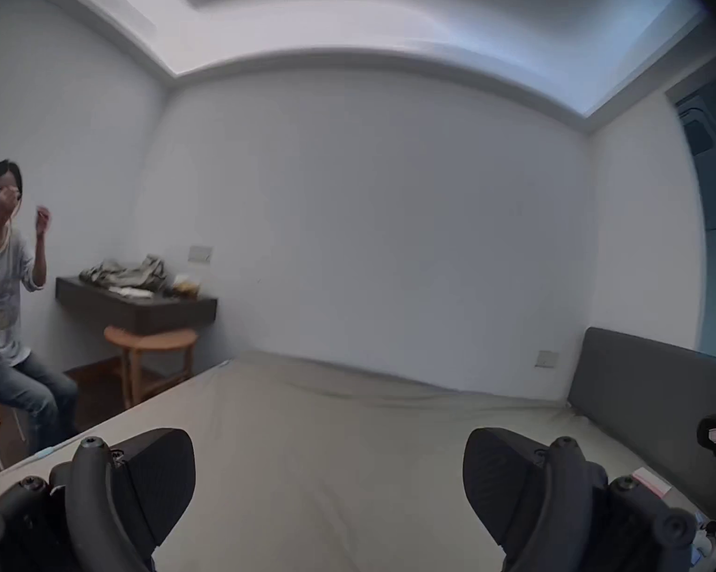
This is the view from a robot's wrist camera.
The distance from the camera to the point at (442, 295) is 136.3cm.
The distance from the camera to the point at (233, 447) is 55.7cm.
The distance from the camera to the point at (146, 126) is 135.8cm.
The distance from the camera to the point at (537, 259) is 133.6cm.
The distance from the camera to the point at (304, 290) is 140.4cm.
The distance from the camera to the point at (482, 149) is 135.6cm.
